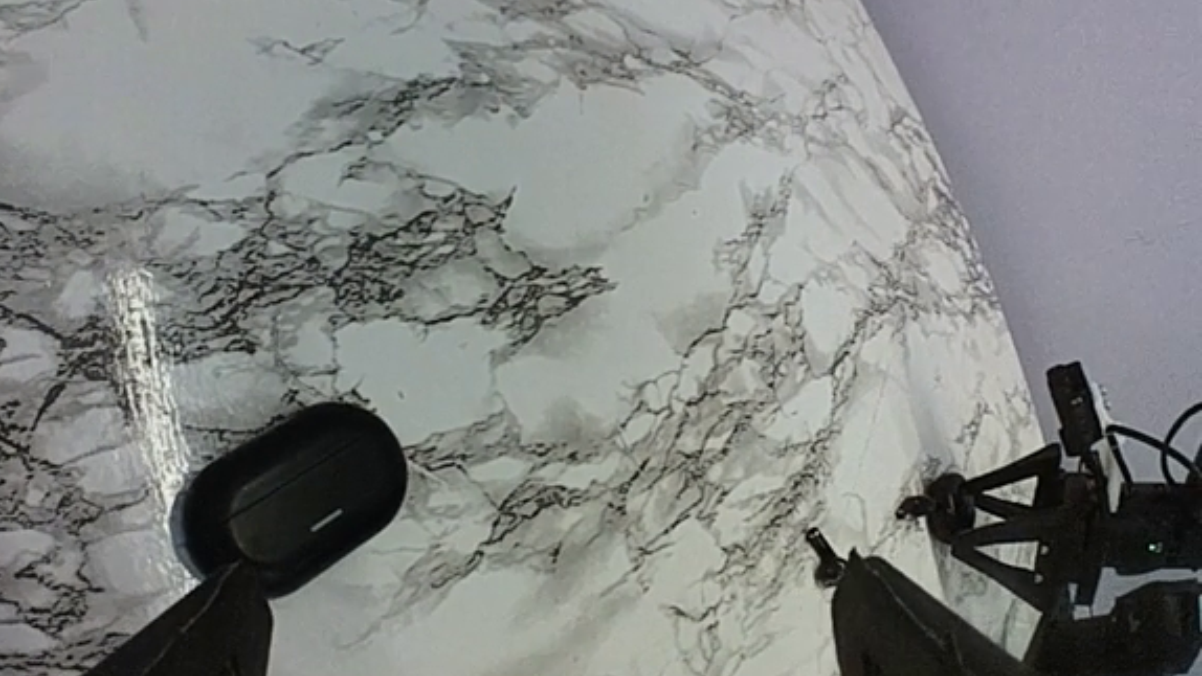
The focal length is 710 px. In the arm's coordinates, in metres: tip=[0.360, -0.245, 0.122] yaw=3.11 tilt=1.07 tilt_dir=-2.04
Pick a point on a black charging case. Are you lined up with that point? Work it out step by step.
Black charging case: pixel (296, 497)
Spot straight below the gripper: (307, 593)
Offset right in the image: about -0.012 m
Offset up in the image: about 0.025 m
Image right, in the arm's axes = (cos(yaw), sin(yaw)) = (cos(3.11), sin(3.11)) = (-1.000, 0.032)
Image up, in the arm's axes = (-sin(yaw), cos(yaw)) = (-0.032, -1.000)
Move = offset right * image right + offset up * image up = -0.012 * (-1.000, 0.032) + 0.025 * (-0.032, -1.000) = (0.011, -0.025) m
Target = tip + move = (0.360, -0.245) + (0.011, -0.025) = (0.371, -0.270) m
Distance to move = sqrt(0.011^2 + (-0.025)^2) = 0.027 m
Lined up (within 0.02 m)? 0.027 >= 0.02, so no
